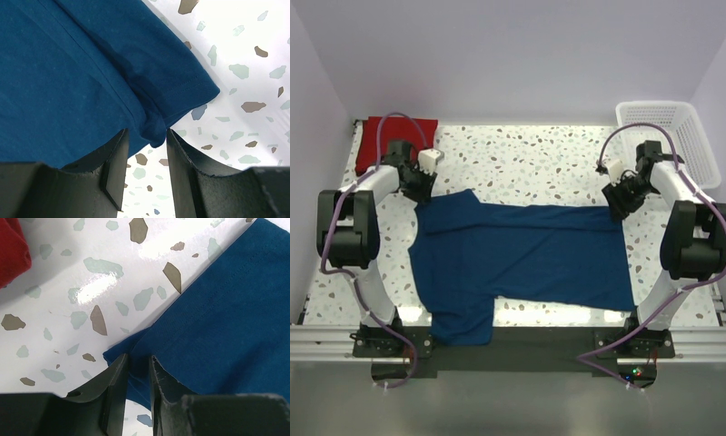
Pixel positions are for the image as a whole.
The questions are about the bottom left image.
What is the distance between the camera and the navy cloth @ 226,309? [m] I'd say 0.145 m.
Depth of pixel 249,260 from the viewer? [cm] Roughly 13.5 cm.
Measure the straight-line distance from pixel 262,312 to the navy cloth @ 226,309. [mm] Roughly 32 mm.
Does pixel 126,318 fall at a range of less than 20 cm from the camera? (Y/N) Y
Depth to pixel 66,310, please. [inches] Roughly 5.9 in.
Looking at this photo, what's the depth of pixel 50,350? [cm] Looks like 16.0 cm.
